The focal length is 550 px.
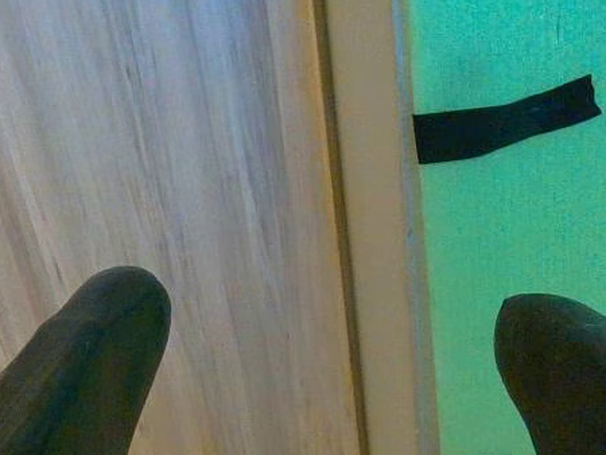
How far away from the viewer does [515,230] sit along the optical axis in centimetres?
22.2

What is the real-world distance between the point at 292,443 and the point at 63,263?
23.4cm

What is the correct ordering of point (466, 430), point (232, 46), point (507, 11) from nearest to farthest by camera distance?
point (507, 11) → point (466, 430) → point (232, 46)

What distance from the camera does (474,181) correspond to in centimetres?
21.5

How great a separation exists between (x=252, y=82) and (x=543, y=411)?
309 millimetres

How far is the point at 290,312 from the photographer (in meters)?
0.412

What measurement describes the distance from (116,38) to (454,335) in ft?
0.896

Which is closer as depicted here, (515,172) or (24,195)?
(515,172)

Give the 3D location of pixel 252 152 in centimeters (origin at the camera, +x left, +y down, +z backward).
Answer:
(3.5, -5.0, -37.5)

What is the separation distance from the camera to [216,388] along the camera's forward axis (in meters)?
0.431

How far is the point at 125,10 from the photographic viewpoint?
345 millimetres

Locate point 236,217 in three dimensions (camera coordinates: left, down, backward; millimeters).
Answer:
(47, -6, -388)

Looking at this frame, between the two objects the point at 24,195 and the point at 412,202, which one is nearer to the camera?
the point at 412,202

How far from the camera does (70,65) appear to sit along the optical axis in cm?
35.3

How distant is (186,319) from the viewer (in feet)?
1.346

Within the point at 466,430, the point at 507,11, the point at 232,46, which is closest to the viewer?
the point at 507,11

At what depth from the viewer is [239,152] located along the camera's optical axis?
0.375 meters

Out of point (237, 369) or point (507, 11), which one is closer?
point (507, 11)

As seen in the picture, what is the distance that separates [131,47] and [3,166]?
0.396ft

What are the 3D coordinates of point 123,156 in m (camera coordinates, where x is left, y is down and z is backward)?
(0.122, -0.048, -0.371)

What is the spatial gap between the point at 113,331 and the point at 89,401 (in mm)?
11

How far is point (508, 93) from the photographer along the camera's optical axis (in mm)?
207
